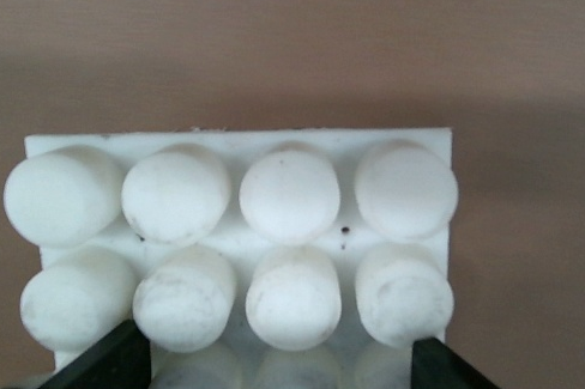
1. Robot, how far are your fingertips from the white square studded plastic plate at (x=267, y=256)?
4.2 centimetres
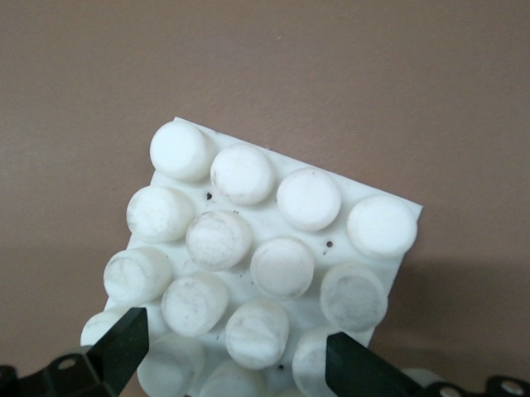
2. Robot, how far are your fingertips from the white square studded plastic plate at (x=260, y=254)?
4.3 centimetres
